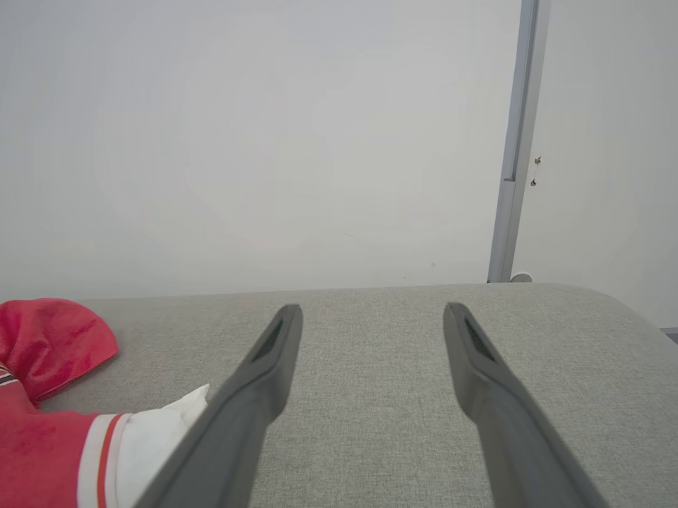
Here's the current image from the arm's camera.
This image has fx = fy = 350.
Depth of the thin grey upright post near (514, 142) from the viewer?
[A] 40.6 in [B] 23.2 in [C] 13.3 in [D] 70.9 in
B

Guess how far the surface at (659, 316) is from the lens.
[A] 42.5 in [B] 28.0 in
B

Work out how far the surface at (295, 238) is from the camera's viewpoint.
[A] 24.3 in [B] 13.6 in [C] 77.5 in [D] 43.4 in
A

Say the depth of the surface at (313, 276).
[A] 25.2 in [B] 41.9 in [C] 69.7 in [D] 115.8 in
A

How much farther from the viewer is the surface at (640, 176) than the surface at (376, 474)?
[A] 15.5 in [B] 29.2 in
A

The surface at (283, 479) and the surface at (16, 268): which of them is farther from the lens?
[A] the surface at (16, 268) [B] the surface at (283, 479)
A

